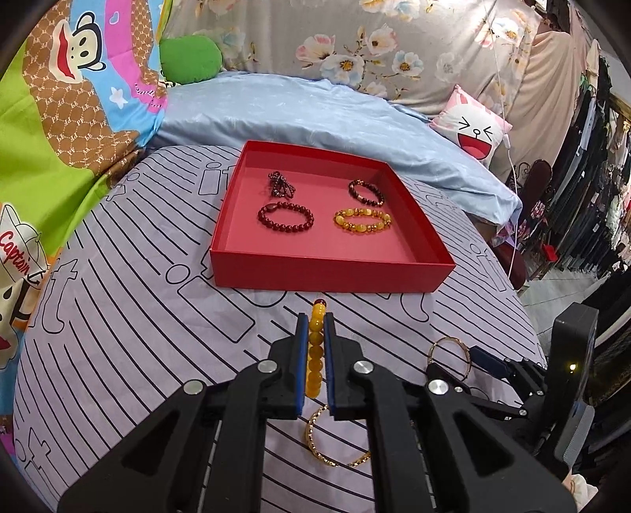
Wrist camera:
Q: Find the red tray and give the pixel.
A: (331,272)
